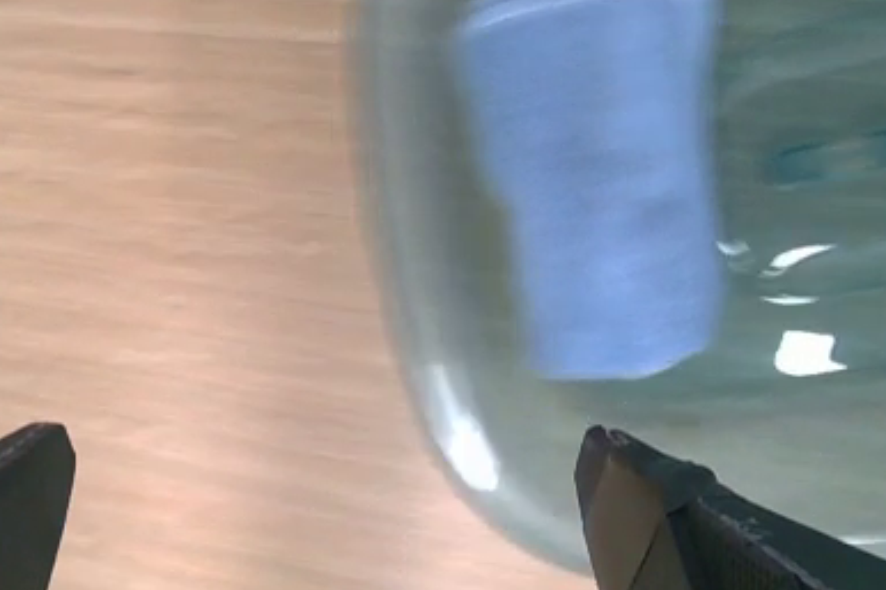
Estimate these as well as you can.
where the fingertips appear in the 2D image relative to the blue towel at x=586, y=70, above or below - Below
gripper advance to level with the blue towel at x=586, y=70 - 7 inches
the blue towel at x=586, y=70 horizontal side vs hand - Right
